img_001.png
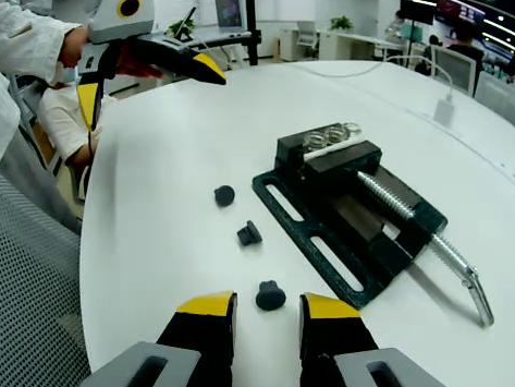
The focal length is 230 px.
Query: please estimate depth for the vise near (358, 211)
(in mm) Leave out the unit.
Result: 158
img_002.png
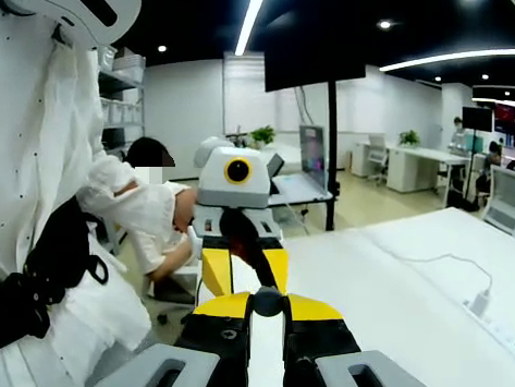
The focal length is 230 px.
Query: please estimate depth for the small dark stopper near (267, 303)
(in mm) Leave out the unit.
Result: 112
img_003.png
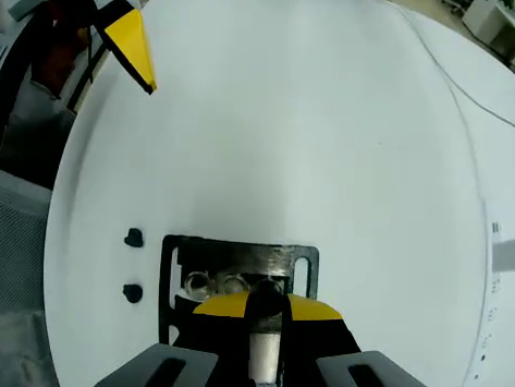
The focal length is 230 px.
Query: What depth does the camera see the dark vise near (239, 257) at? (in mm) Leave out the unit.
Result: 151
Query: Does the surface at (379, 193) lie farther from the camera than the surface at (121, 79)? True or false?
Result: false
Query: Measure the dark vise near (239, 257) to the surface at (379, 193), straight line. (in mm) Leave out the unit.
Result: 151
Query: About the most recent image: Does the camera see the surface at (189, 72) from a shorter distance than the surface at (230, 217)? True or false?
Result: false
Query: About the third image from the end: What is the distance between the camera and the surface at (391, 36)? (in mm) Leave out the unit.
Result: 2901
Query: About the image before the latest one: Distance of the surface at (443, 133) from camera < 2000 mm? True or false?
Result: false
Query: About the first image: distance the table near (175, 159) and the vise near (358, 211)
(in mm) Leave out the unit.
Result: 214
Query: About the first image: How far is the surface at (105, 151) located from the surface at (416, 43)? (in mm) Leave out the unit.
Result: 4216
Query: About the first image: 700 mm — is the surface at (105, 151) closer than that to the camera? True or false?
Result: true
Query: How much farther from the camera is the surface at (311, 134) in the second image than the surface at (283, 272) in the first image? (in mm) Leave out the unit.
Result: 710
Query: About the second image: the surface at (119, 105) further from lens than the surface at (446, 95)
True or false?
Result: false
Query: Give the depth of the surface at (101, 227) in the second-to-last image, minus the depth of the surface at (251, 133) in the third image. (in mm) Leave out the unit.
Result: 1473
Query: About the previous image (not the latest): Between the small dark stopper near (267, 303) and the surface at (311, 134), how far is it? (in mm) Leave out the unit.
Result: 831
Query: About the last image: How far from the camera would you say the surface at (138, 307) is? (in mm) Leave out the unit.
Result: 179
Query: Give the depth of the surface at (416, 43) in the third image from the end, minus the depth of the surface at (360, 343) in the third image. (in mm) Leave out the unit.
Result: 2285
